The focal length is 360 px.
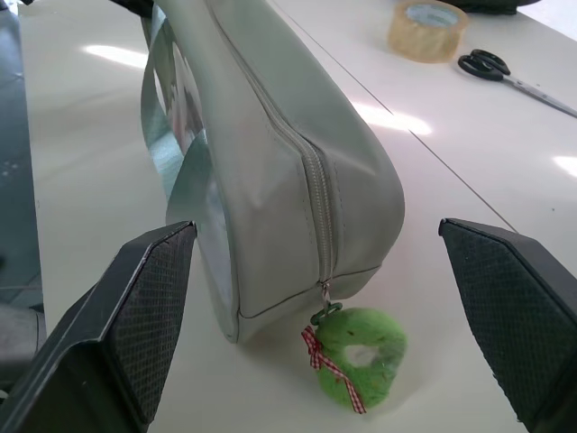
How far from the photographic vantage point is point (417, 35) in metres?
0.515

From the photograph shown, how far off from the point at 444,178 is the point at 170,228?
0.348 meters

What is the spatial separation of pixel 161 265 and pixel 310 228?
0.327 ft

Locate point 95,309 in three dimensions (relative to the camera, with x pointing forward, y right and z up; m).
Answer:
(0.060, -0.032, -0.016)

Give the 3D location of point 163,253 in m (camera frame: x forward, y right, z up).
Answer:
(0.078, -0.027, -0.008)

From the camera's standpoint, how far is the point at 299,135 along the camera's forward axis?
17.5 centimetres

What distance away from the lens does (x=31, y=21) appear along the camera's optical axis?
556 millimetres

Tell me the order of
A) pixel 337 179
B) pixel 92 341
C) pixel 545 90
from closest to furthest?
pixel 92 341 → pixel 337 179 → pixel 545 90

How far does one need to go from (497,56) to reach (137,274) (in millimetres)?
639

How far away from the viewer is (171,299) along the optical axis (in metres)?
0.080

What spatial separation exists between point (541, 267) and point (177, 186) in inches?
6.51

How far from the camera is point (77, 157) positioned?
1.195ft

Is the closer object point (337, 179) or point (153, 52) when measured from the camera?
point (337, 179)

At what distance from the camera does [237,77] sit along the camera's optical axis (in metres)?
0.187

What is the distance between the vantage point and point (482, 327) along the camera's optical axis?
0.265 ft

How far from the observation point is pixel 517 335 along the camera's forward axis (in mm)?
68

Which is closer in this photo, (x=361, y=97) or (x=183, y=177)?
(x=183, y=177)

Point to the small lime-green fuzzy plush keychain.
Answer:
(356, 356)
